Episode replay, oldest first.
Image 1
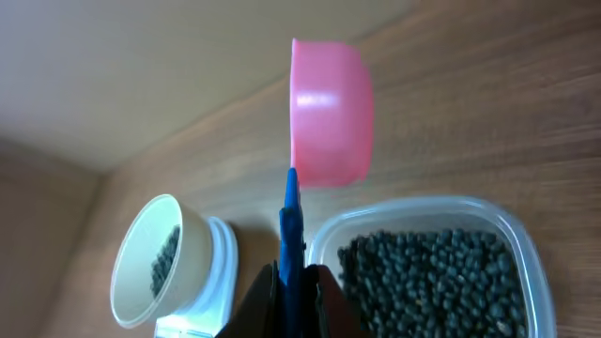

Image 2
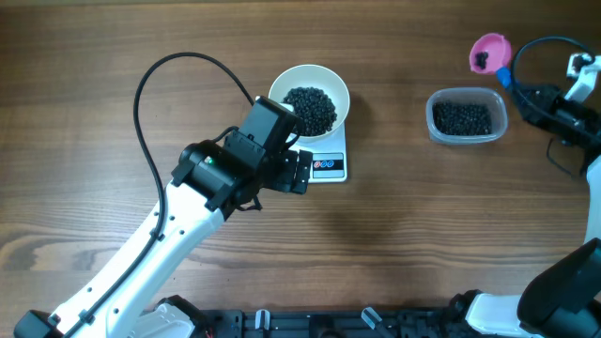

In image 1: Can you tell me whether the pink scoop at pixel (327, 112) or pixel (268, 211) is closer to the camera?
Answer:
the pink scoop at pixel (327, 112)
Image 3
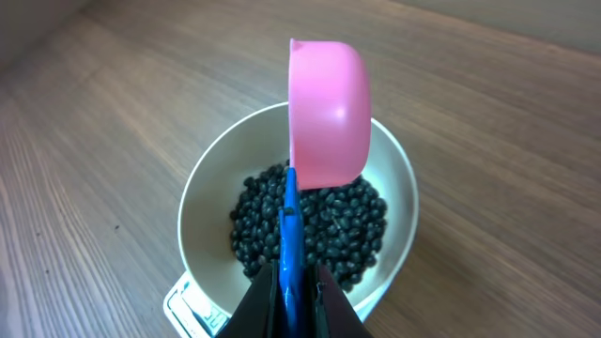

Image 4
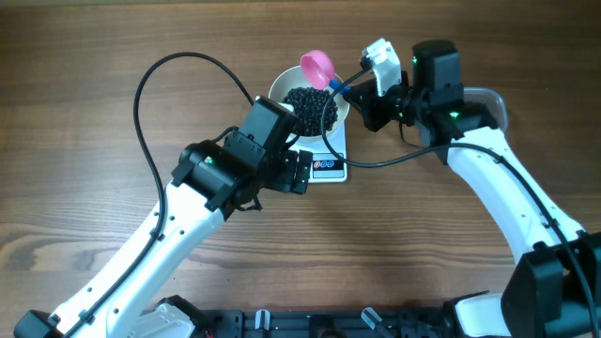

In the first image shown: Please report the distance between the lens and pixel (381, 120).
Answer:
around 36.5 centimeters
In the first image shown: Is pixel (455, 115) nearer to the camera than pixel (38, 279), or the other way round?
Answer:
pixel (455, 115)
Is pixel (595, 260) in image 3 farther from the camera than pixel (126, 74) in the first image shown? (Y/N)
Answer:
N
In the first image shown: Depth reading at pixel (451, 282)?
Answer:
around 22.9 centimeters
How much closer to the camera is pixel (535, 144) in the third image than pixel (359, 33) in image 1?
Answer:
16.5 centimeters
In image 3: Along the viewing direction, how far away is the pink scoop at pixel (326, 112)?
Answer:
around 12.8 centimeters
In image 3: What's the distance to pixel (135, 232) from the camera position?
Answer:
around 35.4 centimeters
